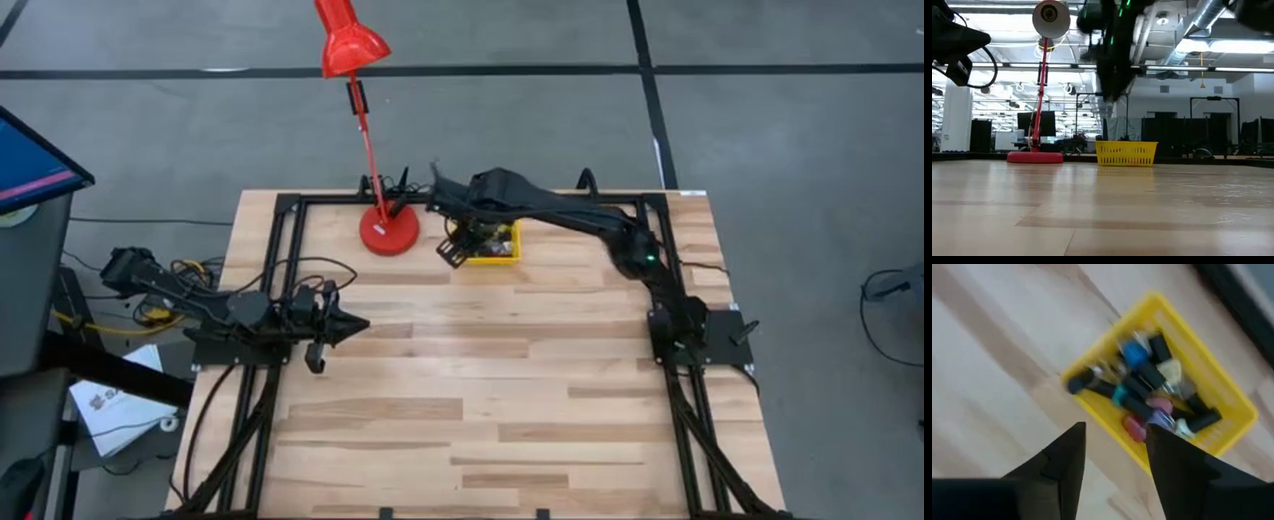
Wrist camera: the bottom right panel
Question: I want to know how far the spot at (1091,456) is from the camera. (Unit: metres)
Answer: Approximately 0.255 metres

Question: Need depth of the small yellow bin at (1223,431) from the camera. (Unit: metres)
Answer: Approximately 0.217 metres

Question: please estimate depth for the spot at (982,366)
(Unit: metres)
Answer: Approximately 0.234 metres

